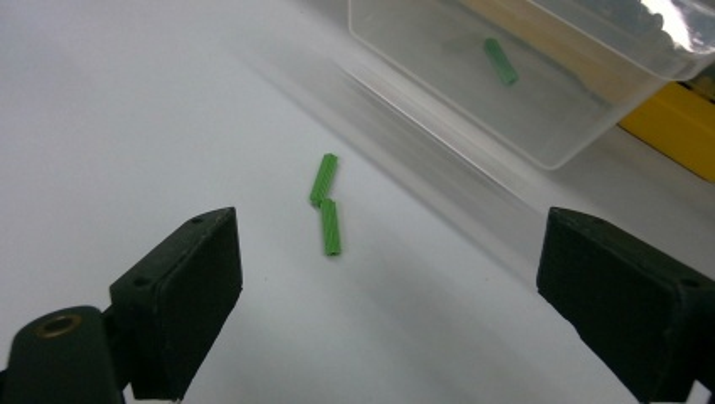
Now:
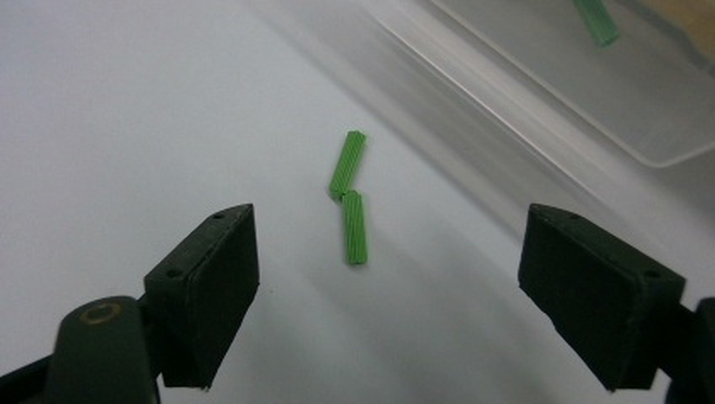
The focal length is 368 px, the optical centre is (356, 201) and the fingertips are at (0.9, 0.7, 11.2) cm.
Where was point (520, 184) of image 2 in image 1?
[460, 190]
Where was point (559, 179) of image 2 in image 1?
[489, 184]
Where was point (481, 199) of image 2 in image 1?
[431, 203]
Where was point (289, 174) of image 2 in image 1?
[276, 187]
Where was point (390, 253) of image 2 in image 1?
[360, 247]
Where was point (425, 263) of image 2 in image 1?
[390, 254]
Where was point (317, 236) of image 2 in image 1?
[300, 235]
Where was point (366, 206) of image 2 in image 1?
[340, 211]
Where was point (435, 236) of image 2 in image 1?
[398, 233]
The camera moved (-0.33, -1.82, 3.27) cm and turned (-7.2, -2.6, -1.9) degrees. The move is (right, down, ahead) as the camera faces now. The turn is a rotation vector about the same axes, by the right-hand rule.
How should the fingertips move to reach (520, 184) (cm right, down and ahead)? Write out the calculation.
In image 1: (460, 190)
Lens distortion: small
With the camera's turn undone = (460, 190) rotated by (7.2, 2.6, 1.9) degrees = (481, 147)
Shift in x = 481 - 520 = -39 px
Pixels from centre = 481 - 356 = 125 px
Depth = (focal length · move right - pixels from centre · move ahead) / shift = (368 · (-0.33) - 125 · 3.27) / (-39) = (-121.44 - 408.75) / (-39) = -530.19 / (-39) = 13.6 cm
Right of the camera = (x - centre x) · depth / focal length = (520 - 356) · 13.6 / 368 = 6.1 cm
Down from the camera = (y - centre y) · depth / focal length = (184 - 201) · 13.6 / 368 = -0.6 cm
Offset = (right, down, depth) - fingertips = (6.1, -0.6, 13.6) - (0.9, 0.7, 11.2) = (5.2, -1.3, 2.4) cm
Would the fingertips close on that exact spot? no
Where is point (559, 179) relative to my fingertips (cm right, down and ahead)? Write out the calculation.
In image 1: (489, 184)
Lens distortion: small
With the camera's turn undone = (489, 184) rotated by (7.2, 2.6, 1.9) degrees = (511, 141)
Shift in x = 511 - 559 = -48 px
Pixels from centre = 511 - 356 = 155 px
Depth = (focal length · move right - pixels from centre · move ahead) / shift = (368 · (-0.33) - 155 · 3.27) / (-48) = (-121.44 - 506.85) / (-48) = -628.29 / (-48) = 13.1 cm
Right of the camera = (x - centre x) · depth / focal length = (559 - 356) · 13.1 / 368 = 7.2 cm
Down from the camera = (y - centre y) · depth / focal length = (179 - 201) · 13.1 / 368 = -0.8 cm
Offset = (right, down, depth) - fingertips = (7.2, -0.8, 13.1) - (0.9, 0.7, 11.2) = (6.3, -1.5, 1.9) cm
Would the fingertips close on that exact spot? no
